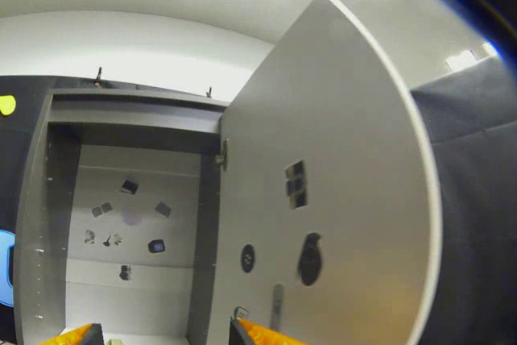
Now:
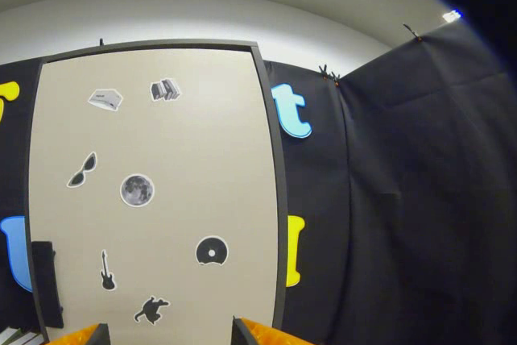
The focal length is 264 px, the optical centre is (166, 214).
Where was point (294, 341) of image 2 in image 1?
on the gripper
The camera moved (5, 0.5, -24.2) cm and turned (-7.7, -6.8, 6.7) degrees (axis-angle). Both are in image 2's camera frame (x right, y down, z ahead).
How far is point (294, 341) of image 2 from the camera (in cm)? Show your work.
In image 1: it moves with the camera, so can't triangulate
Depth by eye ≈ 10.3 cm
